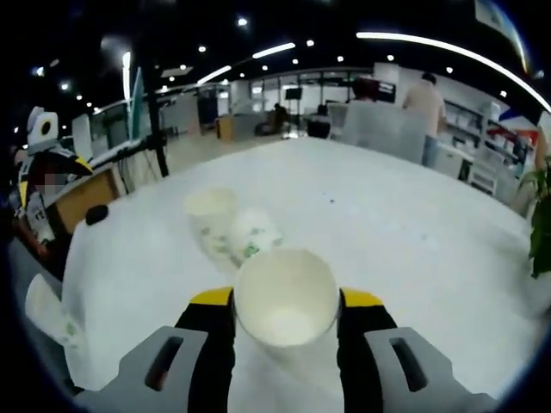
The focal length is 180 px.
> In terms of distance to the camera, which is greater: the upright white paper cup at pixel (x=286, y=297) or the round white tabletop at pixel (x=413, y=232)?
The round white tabletop is the more distant one.
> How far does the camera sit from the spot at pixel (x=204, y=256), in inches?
9.6 inches from the camera.
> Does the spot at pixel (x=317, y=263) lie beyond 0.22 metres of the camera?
no
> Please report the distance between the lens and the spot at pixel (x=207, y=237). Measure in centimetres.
It's about 21.5 centimetres away.
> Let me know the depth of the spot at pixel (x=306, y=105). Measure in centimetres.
Close to 502.8 centimetres.
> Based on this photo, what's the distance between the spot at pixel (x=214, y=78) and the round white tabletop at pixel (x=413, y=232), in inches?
Approximately 260.6 inches.
